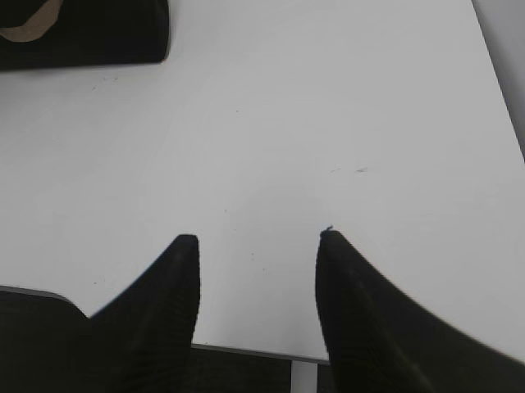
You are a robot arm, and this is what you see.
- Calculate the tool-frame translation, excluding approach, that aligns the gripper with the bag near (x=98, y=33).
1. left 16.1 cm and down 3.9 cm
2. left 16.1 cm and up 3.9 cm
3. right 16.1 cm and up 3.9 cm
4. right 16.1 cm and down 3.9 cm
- 2
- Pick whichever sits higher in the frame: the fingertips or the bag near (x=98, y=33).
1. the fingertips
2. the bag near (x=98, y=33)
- 2
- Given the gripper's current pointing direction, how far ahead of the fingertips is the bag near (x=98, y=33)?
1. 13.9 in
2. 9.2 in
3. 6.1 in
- 1
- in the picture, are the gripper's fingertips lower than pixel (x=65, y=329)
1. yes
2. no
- 2
